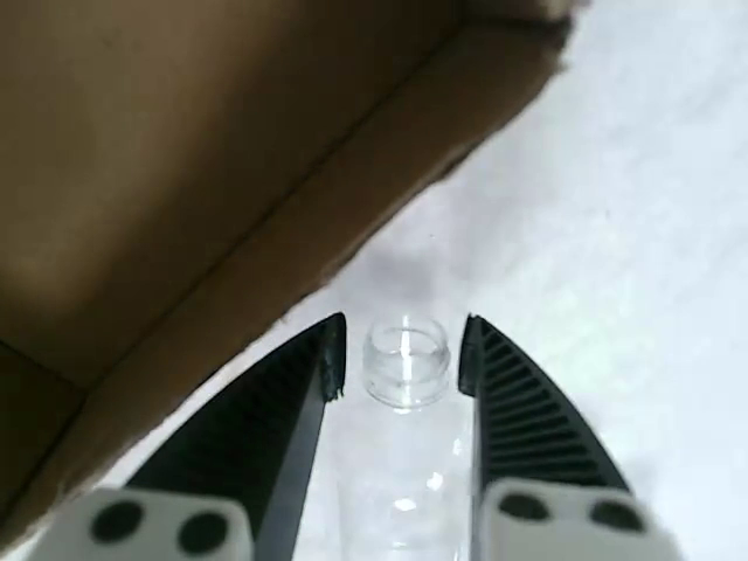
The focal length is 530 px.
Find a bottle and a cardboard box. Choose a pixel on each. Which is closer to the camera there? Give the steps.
Bottle: at (401, 452), depth ≈ 15.2 cm
Cardboard box: at (203, 154), depth ≈ 11.6 cm
Compare the depths: 11.6 < 15.2
Closer: cardboard box
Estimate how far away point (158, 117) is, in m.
0.113
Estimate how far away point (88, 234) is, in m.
0.125
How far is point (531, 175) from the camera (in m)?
0.117
